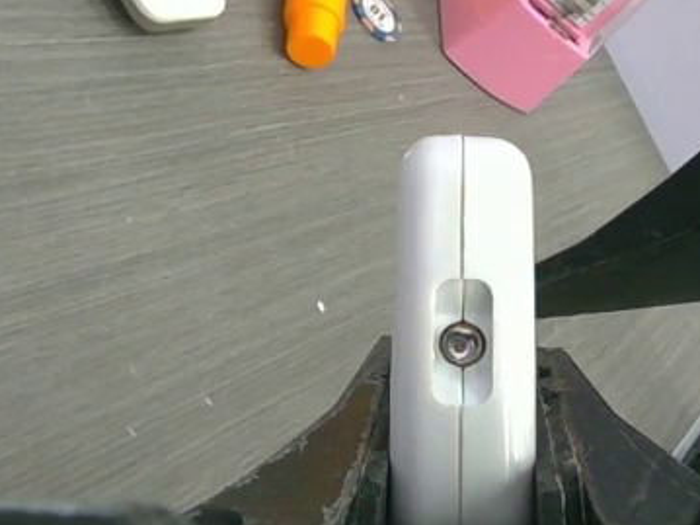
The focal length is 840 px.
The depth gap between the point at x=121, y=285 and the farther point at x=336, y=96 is 137 millimetres.
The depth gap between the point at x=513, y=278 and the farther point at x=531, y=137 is 521 millimetres.
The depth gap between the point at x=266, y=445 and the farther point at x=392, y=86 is 166 millimetres.
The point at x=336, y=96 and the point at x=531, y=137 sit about 201 millimetres from each other.
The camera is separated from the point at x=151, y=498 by 311 millimetres.
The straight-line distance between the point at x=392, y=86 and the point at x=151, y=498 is 296 millimetres.
